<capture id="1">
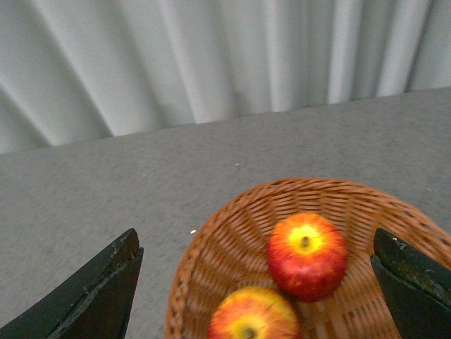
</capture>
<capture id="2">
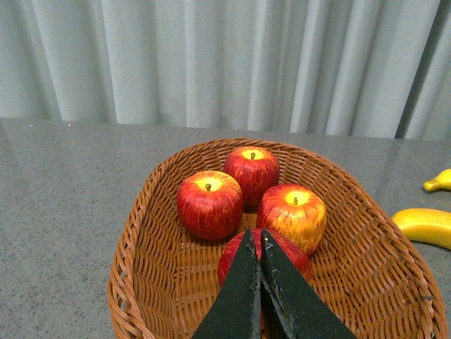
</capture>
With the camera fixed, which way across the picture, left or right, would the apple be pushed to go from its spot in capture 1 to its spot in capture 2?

left

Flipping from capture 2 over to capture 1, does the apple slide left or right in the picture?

right

